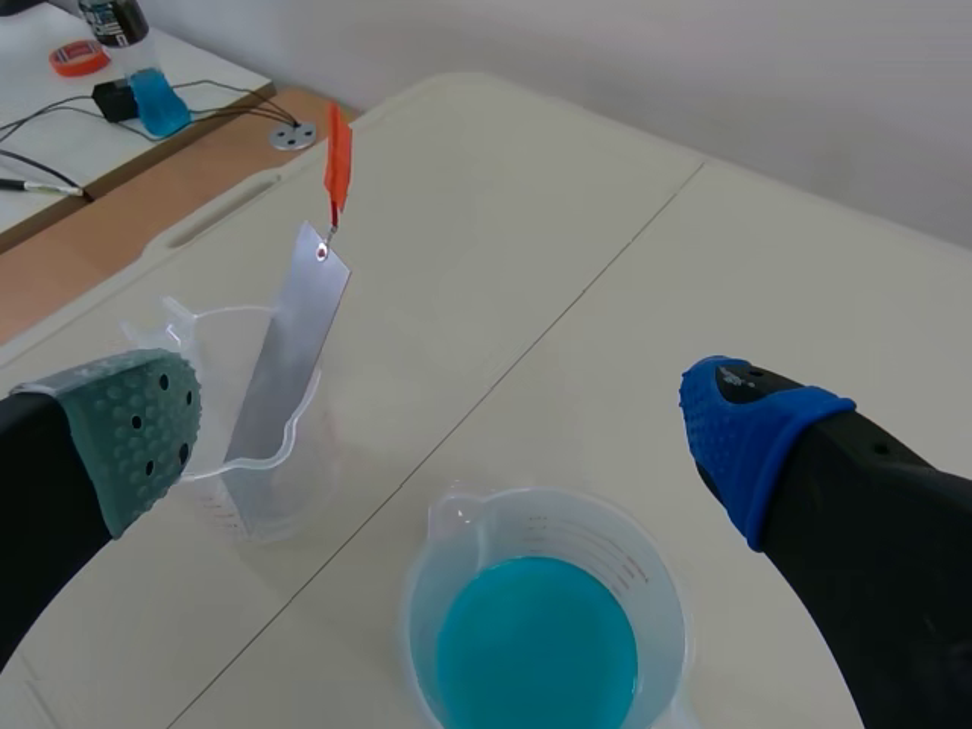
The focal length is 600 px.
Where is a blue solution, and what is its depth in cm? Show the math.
Location: (163, 113)
Edge pixels: (138, 111), (175, 93)
Size in pixels = √((175 - 138)² + (111 - 93)²) = 41 px
Actual size ≈ 6.0 cm
Distance from the camera = focal length × actual size / size in pixels = 600 × 6.0 / 41 = 87.8 cm
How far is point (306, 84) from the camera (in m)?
0.97
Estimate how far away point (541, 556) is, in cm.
25.3
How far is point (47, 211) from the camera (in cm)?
80.2
